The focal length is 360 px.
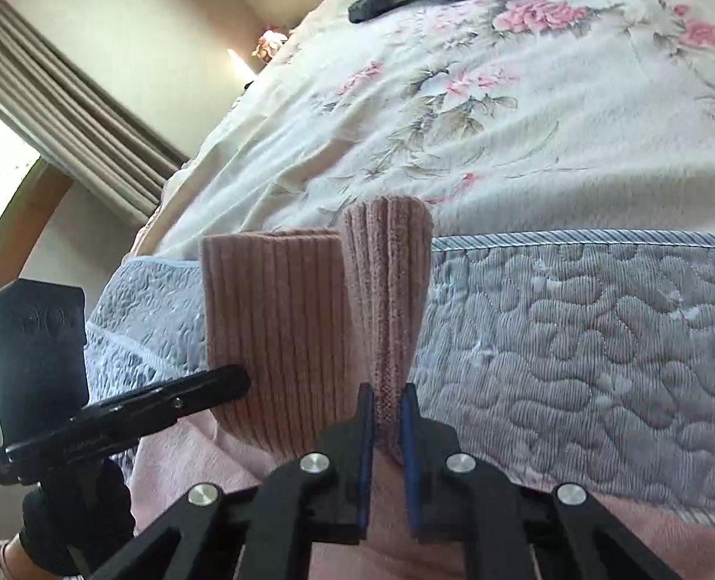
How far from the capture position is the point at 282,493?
0.219ft

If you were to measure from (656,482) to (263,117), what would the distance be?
768 millimetres

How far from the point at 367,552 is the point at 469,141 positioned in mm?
337

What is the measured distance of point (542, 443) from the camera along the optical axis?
160 millimetres

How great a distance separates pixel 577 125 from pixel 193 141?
1450 millimetres

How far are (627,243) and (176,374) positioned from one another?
44.1 centimetres

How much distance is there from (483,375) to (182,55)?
176.9 centimetres

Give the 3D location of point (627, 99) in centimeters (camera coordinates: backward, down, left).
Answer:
(-21.9, -17.8, -23.6)

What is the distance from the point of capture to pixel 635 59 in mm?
228

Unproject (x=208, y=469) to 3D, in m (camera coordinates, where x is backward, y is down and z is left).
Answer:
(-0.265, 0.153, 0.133)

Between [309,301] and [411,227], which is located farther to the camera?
[309,301]

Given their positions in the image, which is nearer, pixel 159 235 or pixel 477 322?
pixel 477 322

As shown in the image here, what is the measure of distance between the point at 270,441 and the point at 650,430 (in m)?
0.199

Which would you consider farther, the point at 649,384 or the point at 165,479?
the point at 165,479

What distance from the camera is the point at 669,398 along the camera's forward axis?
12.2cm

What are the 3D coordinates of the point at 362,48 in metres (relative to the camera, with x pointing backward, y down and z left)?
(-0.586, -0.473, 0.001)

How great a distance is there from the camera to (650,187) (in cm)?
16.7

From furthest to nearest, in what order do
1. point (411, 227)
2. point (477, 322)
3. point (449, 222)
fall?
point (449, 222) → point (477, 322) → point (411, 227)

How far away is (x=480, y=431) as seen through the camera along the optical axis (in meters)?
0.187

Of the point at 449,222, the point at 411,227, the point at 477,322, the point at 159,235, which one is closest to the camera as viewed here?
the point at 411,227

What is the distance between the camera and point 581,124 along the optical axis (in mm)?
240

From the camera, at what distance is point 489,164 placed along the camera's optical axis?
27.4 cm

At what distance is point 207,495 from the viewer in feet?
0.208
